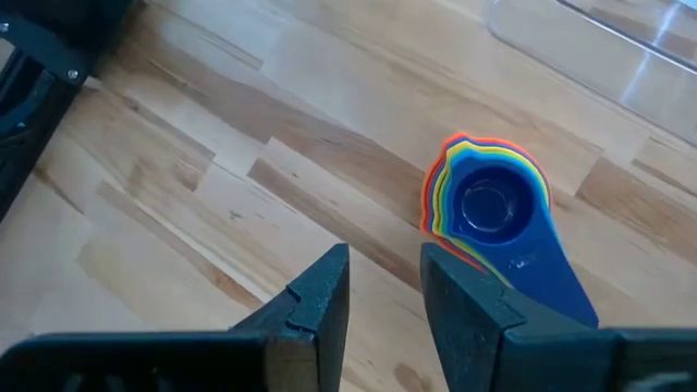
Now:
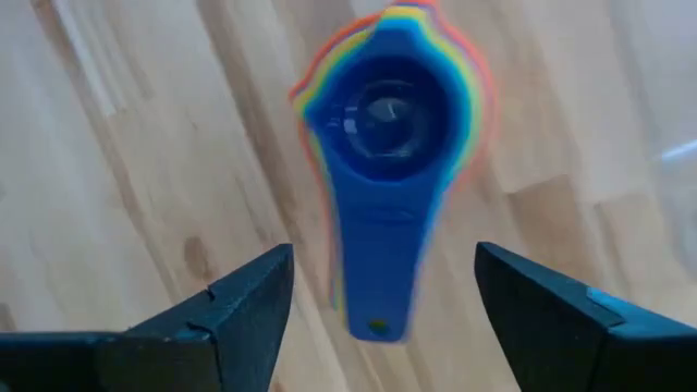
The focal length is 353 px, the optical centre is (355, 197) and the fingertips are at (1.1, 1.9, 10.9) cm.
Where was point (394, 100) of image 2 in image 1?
[485, 192]
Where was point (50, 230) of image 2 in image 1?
out of view
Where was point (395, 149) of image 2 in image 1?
[506, 215]
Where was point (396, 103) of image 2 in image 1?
[488, 193]
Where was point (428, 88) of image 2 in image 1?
[500, 174]
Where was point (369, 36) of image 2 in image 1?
[450, 171]
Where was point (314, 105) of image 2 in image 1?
[447, 224]
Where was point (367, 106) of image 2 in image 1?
[473, 205]
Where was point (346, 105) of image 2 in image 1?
[462, 213]
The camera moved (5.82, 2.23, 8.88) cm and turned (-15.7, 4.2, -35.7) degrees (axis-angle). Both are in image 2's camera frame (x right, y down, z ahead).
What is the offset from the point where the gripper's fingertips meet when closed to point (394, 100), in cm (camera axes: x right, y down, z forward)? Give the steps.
Match in image 1: (485, 192)
Lens distortion: small
Corrected for the turn = (485, 192) rotated by (15.7, -4.2, 35.7) degrees = (467, 170)
Parallax in x = 467 - 394 = 73 px
Pixels from centre = 467 - 355 = 112 px
Depth = (focal length × move right - pixels from centre × move ahead) / parallax = (353 × 5.82 - 112 × 8.88) / 73 = (2054.46 - 994.56) / 73 = 1059.9 / 73 = 14.5 cm
Right of the camera = (x - centre x) × depth / focal length = (394 - 355) × 14.5 / 353 = 1.6 cm
Down from the camera = (y - centre y) × depth / focal length = (100 - 197) × 14.5 / 353 = -4.0 cm
From the fingertips = (right, down, depth) - fingertips = (1.6, -4.0, 14.5) - (1.1, 1.9, 10.9) = (0.5, -5.9, 3.6) cm
Between the fingers? no
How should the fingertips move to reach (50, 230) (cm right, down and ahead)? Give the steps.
Match in image 1: out of view, so can't triangulate
Depth by eye ≈ 24.5 cm
Right of the camera ≈ -21.5 cm
Down from the camera ≈ 2.3 cm
From the fingertips = (right, down, depth) - fingertips = (-21.5, 2.3, 24.5) - (1.1, 1.9, 10.9) = (-22.6, 0.4, 13.6) cm
Between the fingers? no
